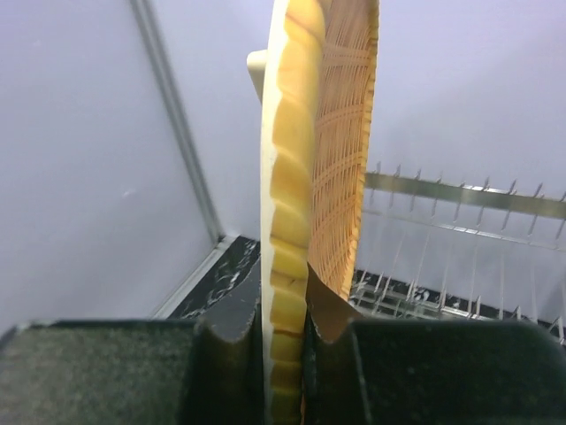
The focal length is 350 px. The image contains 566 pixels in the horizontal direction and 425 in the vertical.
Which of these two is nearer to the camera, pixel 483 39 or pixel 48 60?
pixel 483 39

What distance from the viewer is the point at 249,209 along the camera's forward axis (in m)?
0.921

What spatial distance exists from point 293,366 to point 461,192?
1.529 ft

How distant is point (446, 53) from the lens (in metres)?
0.488

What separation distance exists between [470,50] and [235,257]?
0.703 m

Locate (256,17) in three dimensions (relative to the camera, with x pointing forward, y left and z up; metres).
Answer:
(0.583, 0.052, 0.337)

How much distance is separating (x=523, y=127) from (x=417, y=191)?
7.19 inches

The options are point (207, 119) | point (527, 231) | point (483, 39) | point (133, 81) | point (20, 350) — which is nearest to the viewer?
point (20, 350)

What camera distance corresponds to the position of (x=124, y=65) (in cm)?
67.3

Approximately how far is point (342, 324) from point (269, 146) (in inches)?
1.65

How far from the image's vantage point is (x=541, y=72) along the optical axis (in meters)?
0.452

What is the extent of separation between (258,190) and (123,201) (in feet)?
1.005

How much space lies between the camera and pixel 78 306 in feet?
2.282

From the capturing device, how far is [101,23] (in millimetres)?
617

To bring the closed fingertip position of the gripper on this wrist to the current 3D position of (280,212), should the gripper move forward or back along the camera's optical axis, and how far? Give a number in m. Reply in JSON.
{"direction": "back", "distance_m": 0.072}

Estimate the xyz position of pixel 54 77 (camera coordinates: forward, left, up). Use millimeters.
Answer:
(569, 386, 230)

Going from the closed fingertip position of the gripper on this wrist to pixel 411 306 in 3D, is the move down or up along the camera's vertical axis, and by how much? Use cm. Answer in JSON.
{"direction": "down", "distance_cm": 17.8}

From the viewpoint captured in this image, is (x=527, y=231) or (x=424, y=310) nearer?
(x=527, y=231)

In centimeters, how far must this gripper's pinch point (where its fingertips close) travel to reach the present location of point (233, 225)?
86.3

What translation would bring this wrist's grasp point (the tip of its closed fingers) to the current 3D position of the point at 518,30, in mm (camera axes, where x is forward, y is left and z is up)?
(287, -297, 256)

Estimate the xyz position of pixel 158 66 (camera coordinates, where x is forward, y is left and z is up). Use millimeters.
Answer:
(726, 270, 315)

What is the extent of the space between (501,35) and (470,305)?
1.702 feet

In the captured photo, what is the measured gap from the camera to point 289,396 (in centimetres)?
8.5

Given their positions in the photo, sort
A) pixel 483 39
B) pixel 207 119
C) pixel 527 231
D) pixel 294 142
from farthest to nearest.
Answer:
1. pixel 207 119
2. pixel 527 231
3. pixel 483 39
4. pixel 294 142

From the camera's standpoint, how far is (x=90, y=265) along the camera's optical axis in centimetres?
70.2

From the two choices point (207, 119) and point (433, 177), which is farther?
point (207, 119)

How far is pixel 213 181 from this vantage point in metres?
0.916
